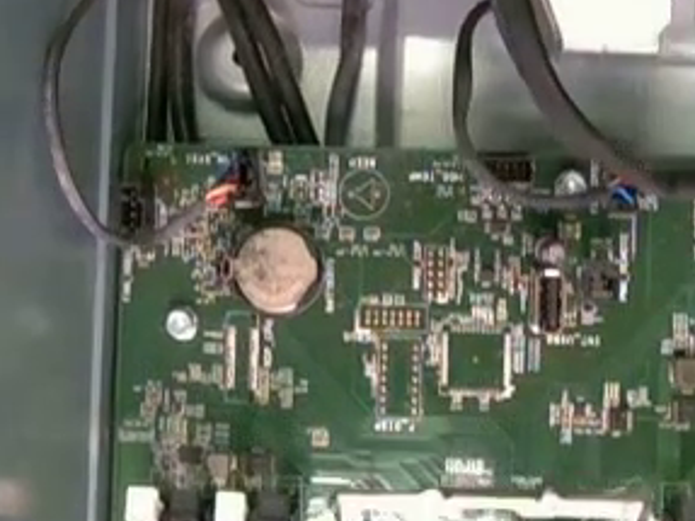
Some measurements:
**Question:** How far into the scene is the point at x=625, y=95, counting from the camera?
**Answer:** 9.5 in

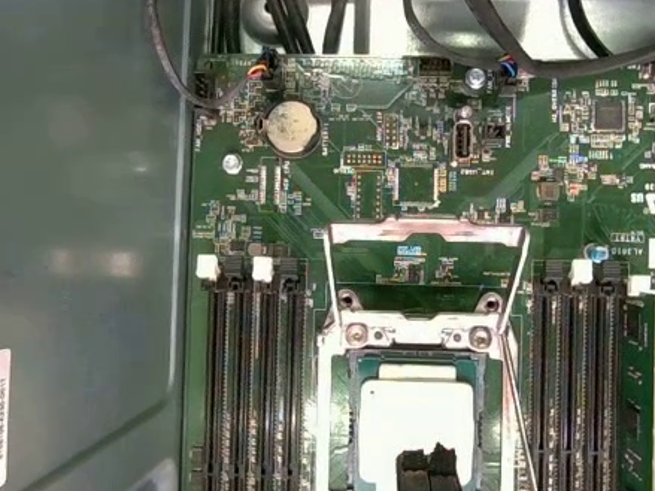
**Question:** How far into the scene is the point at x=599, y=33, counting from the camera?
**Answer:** 9.1 in

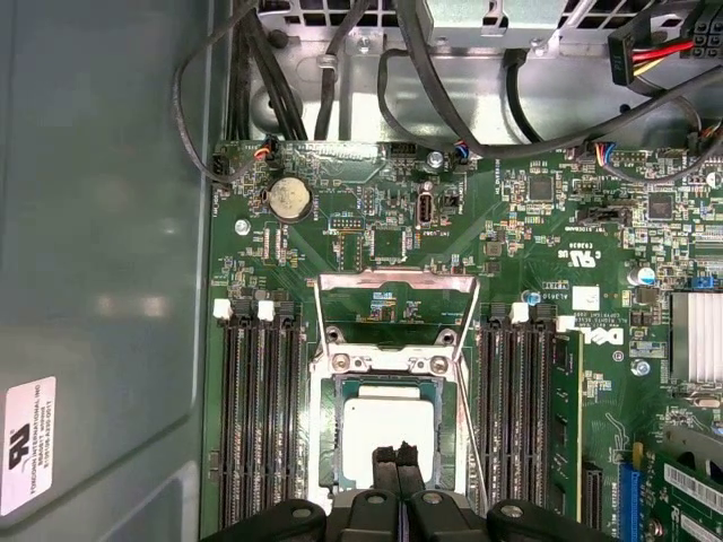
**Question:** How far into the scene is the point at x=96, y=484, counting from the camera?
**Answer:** 5.5 in

